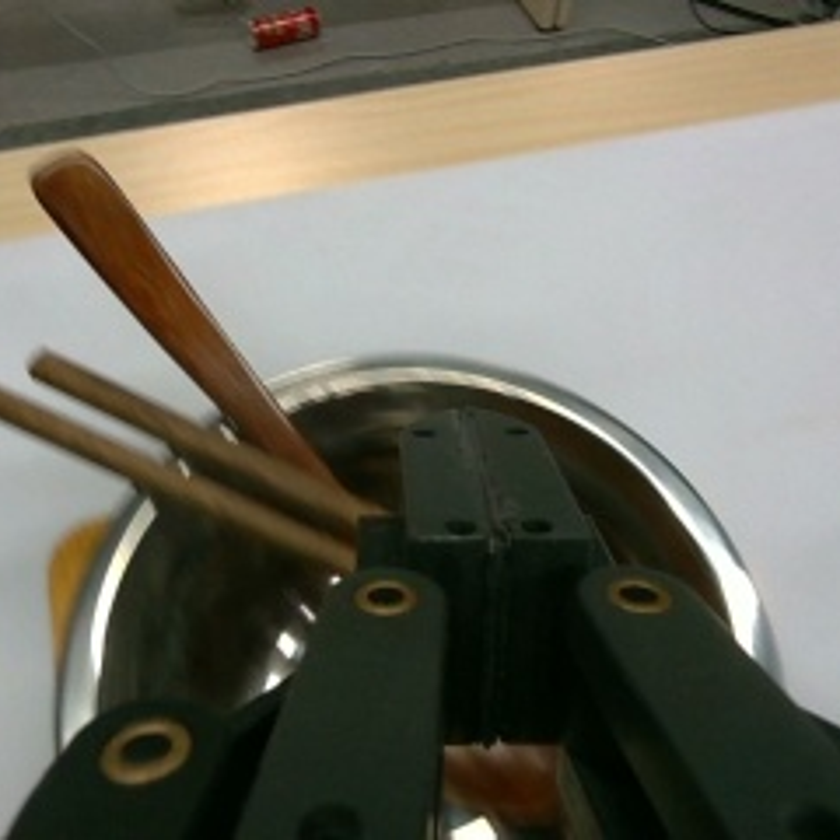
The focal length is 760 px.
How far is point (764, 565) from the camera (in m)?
0.209
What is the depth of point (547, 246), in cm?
28.0
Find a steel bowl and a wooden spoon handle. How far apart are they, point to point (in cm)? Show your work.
Steel bowl: pixel (194, 610), depth: about 17.1 cm
Wooden spoon handle: pixel (78, 197), depth: about 16.8 cm
Gap across the image: about 9.6 cm
Depth gap = 17.1 - 16.8 = 0.3 cm
Distance = sqrt(gap across the image^2 + depth gap^2) = sqrt(9.6^2 + 0.3^2) = 9.6 cm
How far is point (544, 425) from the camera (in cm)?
18.1
